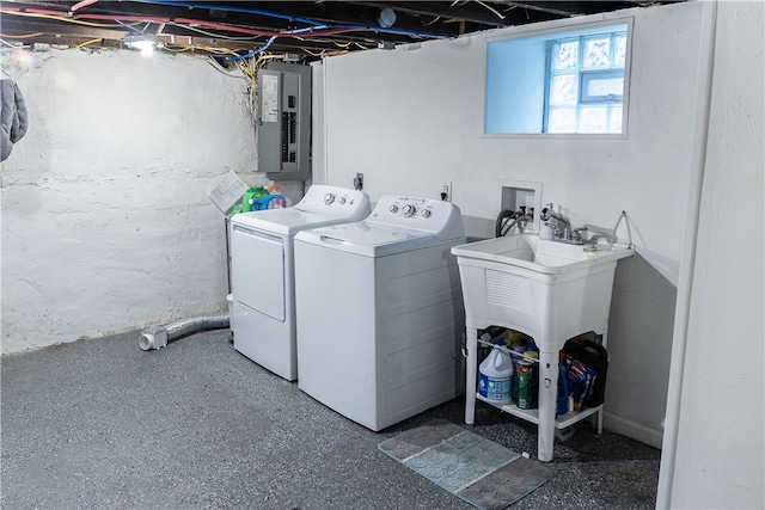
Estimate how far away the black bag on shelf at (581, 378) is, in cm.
277.9
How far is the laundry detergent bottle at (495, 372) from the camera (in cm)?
279.7
